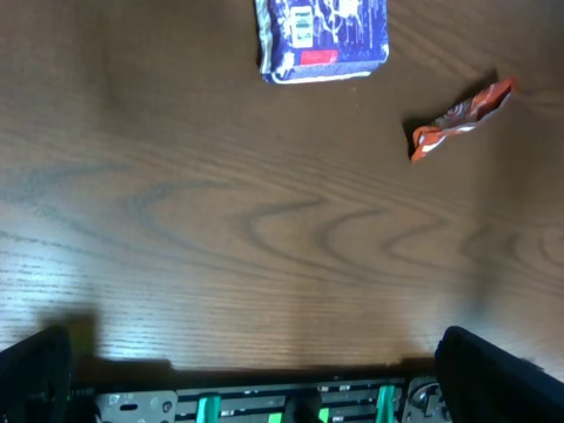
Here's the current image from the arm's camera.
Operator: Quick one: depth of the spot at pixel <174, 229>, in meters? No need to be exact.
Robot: It's roughly 0.36 m from the lens.
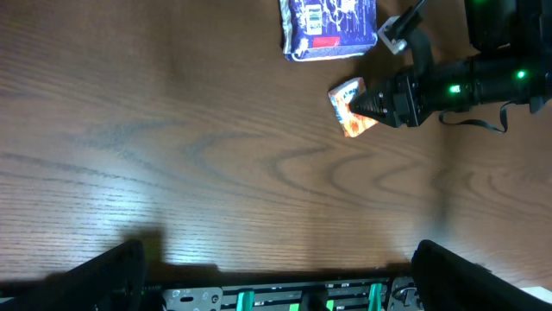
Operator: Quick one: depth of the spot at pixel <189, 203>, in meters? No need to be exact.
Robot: It's roughly 0.36 m from the lens.
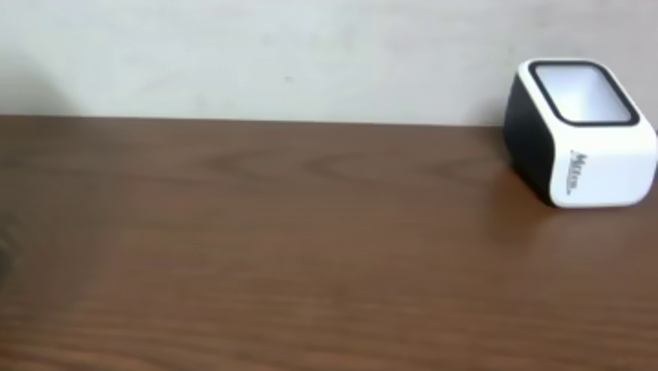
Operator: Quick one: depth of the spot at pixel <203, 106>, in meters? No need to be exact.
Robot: It's roughly 0.58 m from the lens.
